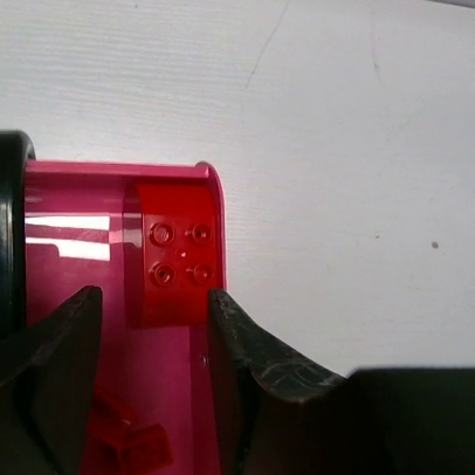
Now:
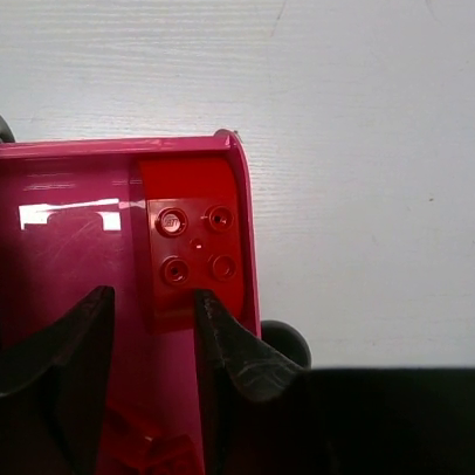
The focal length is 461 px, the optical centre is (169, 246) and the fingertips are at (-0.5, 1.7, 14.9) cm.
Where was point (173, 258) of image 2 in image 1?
[161, 263]
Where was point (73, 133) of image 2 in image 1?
[72, 157]
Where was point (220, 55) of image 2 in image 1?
[201, 100]
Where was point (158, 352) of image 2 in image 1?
[143, 346]
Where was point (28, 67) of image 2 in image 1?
[31, 97]
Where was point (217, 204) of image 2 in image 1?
[198, 221]
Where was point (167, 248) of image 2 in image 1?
[157, 255]
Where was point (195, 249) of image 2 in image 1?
[180, 257]
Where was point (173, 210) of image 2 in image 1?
[164, 224]
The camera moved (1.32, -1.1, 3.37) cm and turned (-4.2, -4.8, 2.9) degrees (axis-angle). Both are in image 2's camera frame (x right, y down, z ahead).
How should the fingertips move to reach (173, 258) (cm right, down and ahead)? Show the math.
Same point in image 1: (161, 263)
Lens distortion: small
With the camera's turn undone = (161, 263) rotated by (4.2, 4.8, -2.9) degrees = (200, 229)
Disparity in y = 229 - 258 = -29 px
Pixels from centre = 229 - 246 = -17 px
Depth = (focal length × move down - pixels from centre × move ahead) / disparity = (461 × (-1.1) - (-17) × 3.37) / (-29) = (-507.1 - (-57.29)) / (-29) = -449.81 / (-29) = 15.5 cm
Right of the camera = (x - centre x) × depth / focal length = (173 - 169) × 15.5 / 461 = 0.1 cm
Down from the camera = (y - centre y) × depth / focal length = (258 - 246) × 15.5 / 461 = 0.4 cm
From the fingertips = (right, down, depth) - fingertips = (0.1, 0.4, 15.5) - (-0.5, 1.7, 14.9) = (0.6, -1.3, 0.6) cm
Between the fingers? maybe
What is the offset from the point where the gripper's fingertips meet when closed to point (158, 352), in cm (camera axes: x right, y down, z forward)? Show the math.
Same point in image 1: (143, 346)
Lens distortion: small
With the camera's turn undone = (143, 346) rotated by (4.2, 4.8, -2.9) degrees = (186, 311)
Disparity in y = 311 - 352 = -41 px
Pixels from centre = 311 - 246 = 65 px
Depth = (focal length × move down - pixels from centre × move ahead) / disparity = (461 × (-1.1) - 65 × 3.37) / (-41) = (-507.1 - 219.05) / (-41) = -726.15 / (-41) = 17.7 cm
Right of the camera = (x - centre x) × depth / focal length = (158 - 169) × 17.7 / 461 = -0.4 cm
Down from the camera = (y - centre y) × depth / focal length = (352 - 246) × 17.7 / 461 = 4.1 cm
From the fingertips = (right, down, depth) - fingertips = (-0.4, 4.1, 17.7) - (-0.5, 1.7, 14.9) = (0.1, 2.4, 2.8) cm
Between the fingers? no
